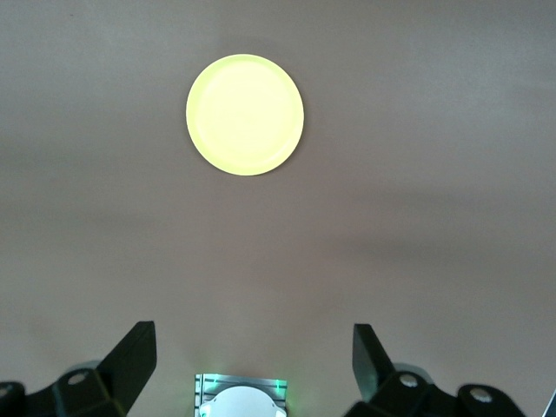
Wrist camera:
The sideways correction needed to align the end effector with the yellow plate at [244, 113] is 4.3 cm left.
The forward offset of the yellow plate from the gripper's fingertips along the gripper's axis is 39.9 cm.
In the gripper frame, the vertical correction needed to align with the yellow plate is 17.0 cm up.
